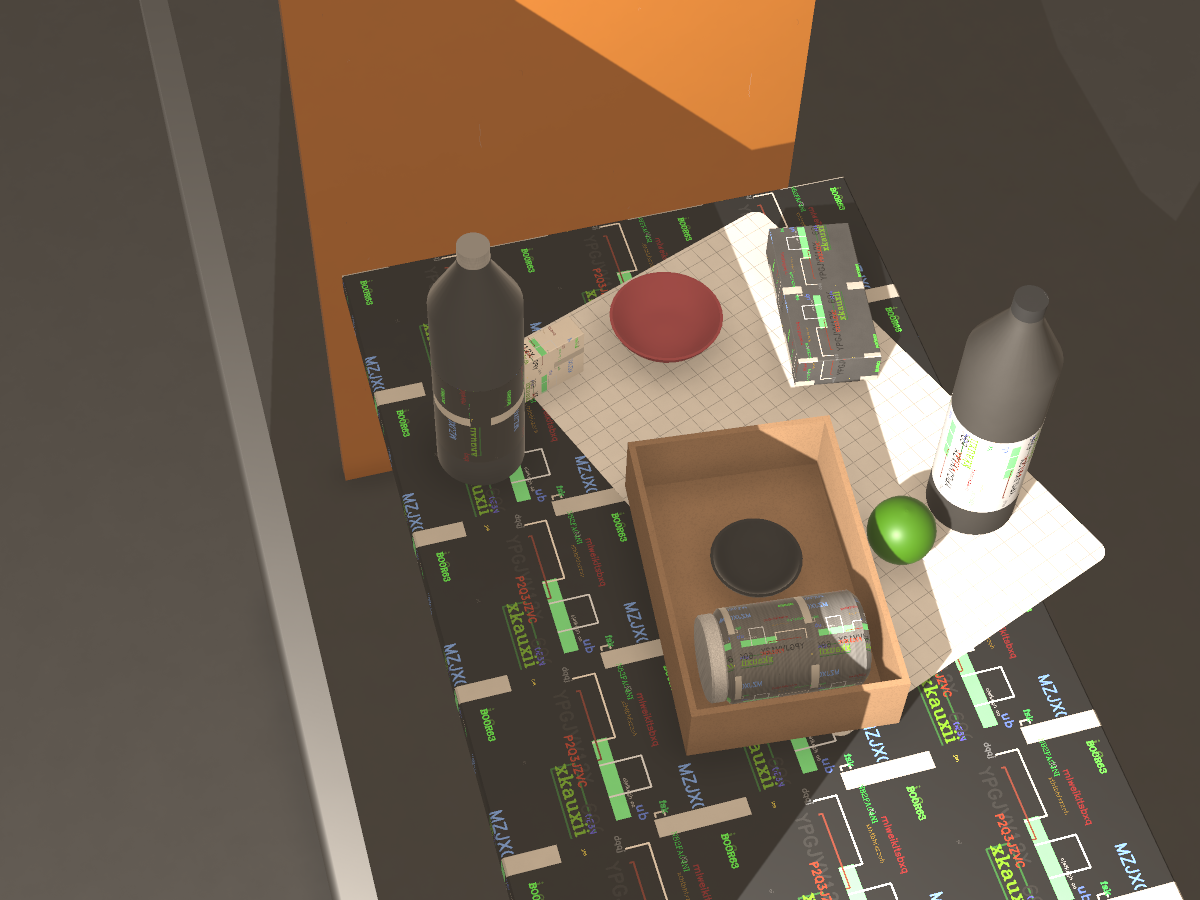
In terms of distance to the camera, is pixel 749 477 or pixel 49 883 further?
pixel 49 883

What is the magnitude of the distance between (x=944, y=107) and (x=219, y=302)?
1996 millimetres

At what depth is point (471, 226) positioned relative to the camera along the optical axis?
2424 mm

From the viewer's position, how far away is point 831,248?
216.4cm

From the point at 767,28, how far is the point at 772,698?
84.2cm

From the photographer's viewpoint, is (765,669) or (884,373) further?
(884,373)

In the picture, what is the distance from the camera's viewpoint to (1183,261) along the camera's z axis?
3.031m

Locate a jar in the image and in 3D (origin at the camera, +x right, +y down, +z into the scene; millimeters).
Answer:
[782, 647], at (163, 177, 1833)

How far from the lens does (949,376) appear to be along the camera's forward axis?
289.7cm

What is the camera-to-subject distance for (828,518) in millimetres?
2013

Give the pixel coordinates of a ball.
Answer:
(901, 530)

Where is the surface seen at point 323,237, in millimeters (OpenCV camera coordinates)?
(-319, -245, 2368)

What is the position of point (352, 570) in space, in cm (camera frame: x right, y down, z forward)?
(-32.5, 15.8, 268.9)

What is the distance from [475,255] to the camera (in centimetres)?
179.3

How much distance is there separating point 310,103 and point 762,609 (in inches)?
30.17

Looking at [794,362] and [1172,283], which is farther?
[1172,283]

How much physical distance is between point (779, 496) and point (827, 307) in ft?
0.726

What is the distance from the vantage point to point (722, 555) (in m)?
1.974

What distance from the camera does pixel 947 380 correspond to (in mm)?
2893
